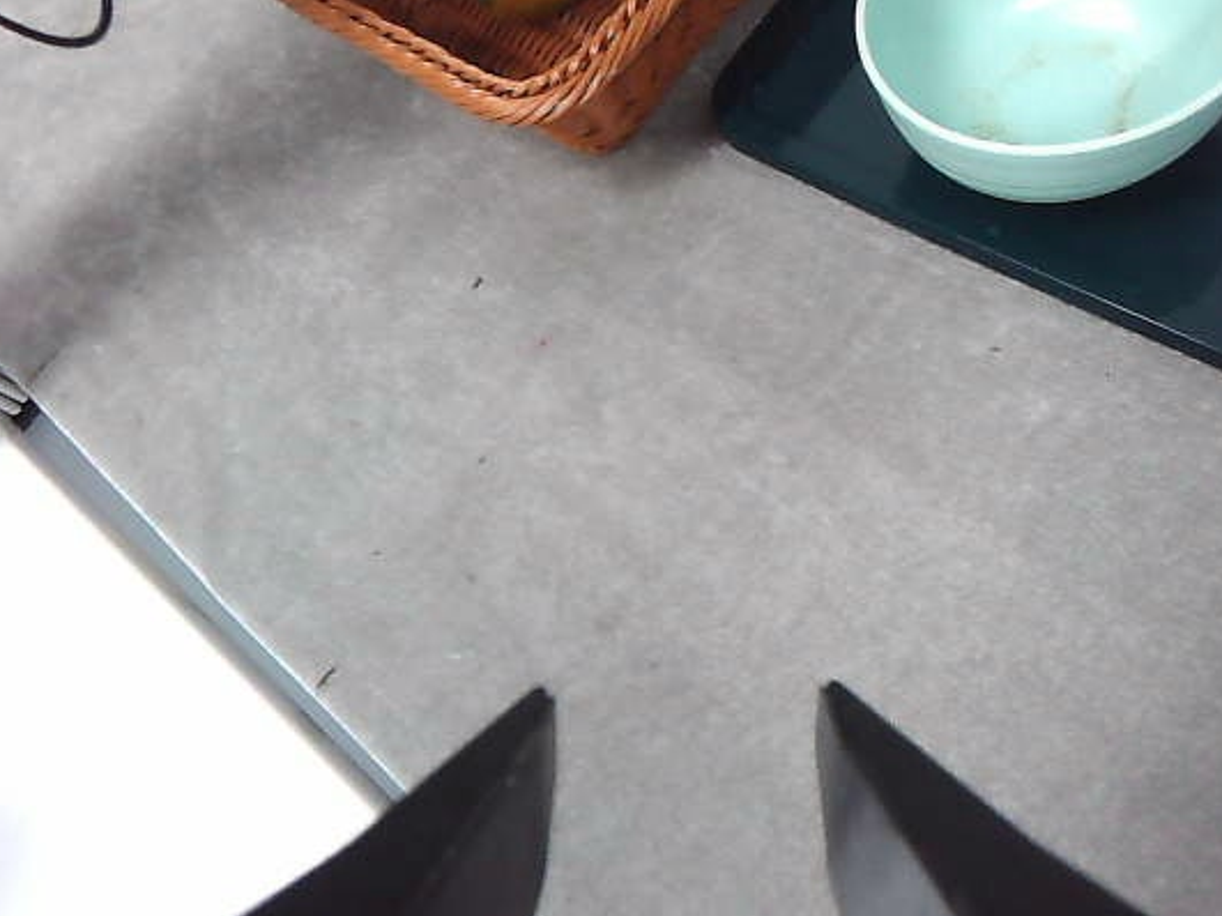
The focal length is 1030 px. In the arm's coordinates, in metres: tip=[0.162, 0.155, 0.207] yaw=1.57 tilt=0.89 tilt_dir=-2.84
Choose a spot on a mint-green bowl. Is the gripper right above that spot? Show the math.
Mint-green bowl: pixel (1048, 58)
Going straight down, the gripper lands at: (910, 879)
Gap right in the image: about 0.072 m
Gap up in the image: about 0.260 m
Image right, in the arm's axes = (cos(yaw), sin(yaw)) = (cos(1.57), sin(1.57)) = (0.001, 1.000)
Image up, in the arm's axes = (-sin(yaw), cos(yaw)) = (-1.000, 0.001)
Move = gap right * image right + gap up * image up = 0.072 * (0.001, 1.000) + 0.260 * (-1.000, 0.001) = (-0.260, 0.072) m
Goal = tip + move = (0.162, 0.155) + (-0.260, 0.072) = (-0.098, 0.227) m
Distance to move = sqrt((-0.260)^2 + 0.072^2) = 0.270 m
Lined up (within 0.02 m)? 0.270 >= 0.02, so no
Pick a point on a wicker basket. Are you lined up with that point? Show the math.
Wicker basket: pixel (583, 77)
Going straight down, the gripper lands at: (910, 879)
Gap right in the image: about -0.076 m
Gap up in the image: about 0.244 m
Image right, in the arm's axes = (cos(yaw), sin(yaw)) = (cos(1.57), sin(1.57)) = (0.001, 1.000)
Image up, in the arm's axes = (-sin(yaw), cos(yaw)) = (-1.000, 0.001)
Move = gap right * image right + gap up * image up = -0.076 * (0.001, 1.000) + 0.244 * (-1.000, 0.001) = (-0.244, -0.076) m
Goal = tip + move = (0.162, 0.155) + (-0.244, -0.076) = (-0.082, 0.079) m
Distance to move = sqrt((-0.244)^2 + (-0.076)^2) = 0.256 m
Lined up (within 0.02 m)? 0.256 >= 0.02, so no
